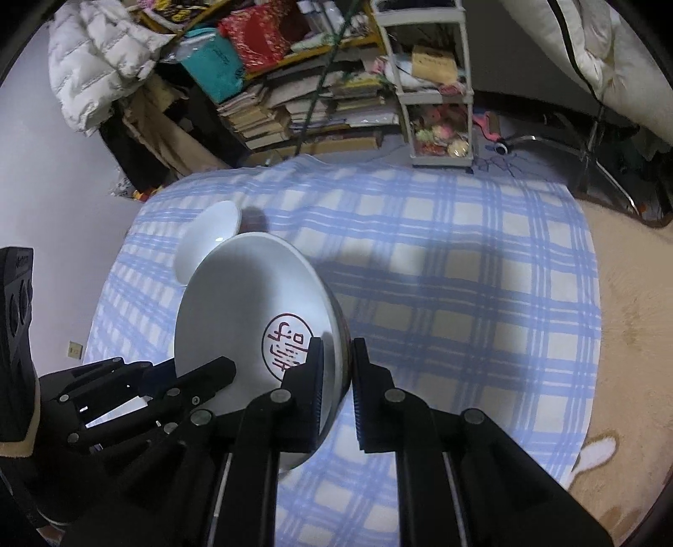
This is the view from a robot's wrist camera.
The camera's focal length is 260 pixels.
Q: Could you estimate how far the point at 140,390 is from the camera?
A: 107 millimeters
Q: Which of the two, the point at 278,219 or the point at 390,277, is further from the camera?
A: The point at 278,219
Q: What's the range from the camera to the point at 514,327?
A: 164 millimeters
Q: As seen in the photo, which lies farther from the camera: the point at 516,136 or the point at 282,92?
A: The point at 282,92
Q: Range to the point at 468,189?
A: 234 millimeters
